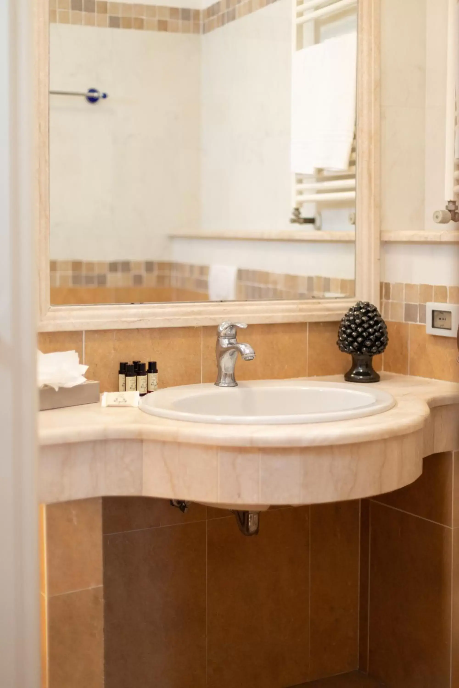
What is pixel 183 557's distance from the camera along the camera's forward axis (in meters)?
1.84

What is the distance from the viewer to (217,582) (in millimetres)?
1888

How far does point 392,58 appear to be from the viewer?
1.93m

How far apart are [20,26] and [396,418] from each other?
1.06 meters

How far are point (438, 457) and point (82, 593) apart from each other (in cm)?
86

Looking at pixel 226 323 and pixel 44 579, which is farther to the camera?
pixel 226 323

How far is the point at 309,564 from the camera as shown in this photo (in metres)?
2.01

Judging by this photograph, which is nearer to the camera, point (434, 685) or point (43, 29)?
point (43, 29)

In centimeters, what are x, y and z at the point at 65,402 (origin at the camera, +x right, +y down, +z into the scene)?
(-31, 11, 153)

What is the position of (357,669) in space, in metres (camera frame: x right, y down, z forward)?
(0.33, 0.84, 2.09)

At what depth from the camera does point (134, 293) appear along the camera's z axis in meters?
1.67

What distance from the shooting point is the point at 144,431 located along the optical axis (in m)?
1.38

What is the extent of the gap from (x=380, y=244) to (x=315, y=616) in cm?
94

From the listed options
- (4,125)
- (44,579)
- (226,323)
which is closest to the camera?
(4,125)

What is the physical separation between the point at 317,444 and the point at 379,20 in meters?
1.11

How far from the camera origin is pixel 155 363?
1704mm

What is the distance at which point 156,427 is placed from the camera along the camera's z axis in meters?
1.38

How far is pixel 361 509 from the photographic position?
2.07 m

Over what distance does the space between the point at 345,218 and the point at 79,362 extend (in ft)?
2.40

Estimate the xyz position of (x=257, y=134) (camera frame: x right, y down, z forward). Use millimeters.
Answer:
(61, -465, 1801)

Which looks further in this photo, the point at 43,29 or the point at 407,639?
the point at 407,639

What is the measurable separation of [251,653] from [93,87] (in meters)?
1.33

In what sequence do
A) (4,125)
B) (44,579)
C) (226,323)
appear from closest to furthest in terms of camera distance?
(4,125), (44,579), (226,323)
